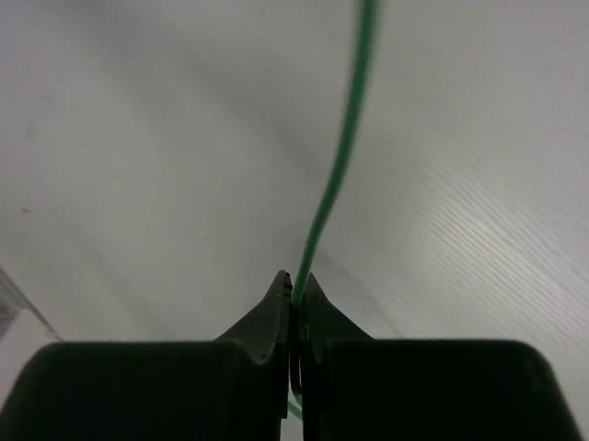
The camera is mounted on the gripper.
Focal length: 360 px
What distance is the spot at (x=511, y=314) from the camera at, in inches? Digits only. 8.1
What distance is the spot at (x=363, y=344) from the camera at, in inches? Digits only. 1.3
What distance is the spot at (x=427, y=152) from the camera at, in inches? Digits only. 8.3
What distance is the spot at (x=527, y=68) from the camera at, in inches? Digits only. 7.6
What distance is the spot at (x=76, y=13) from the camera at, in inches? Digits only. 10.8
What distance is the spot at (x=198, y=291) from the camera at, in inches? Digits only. 10.3
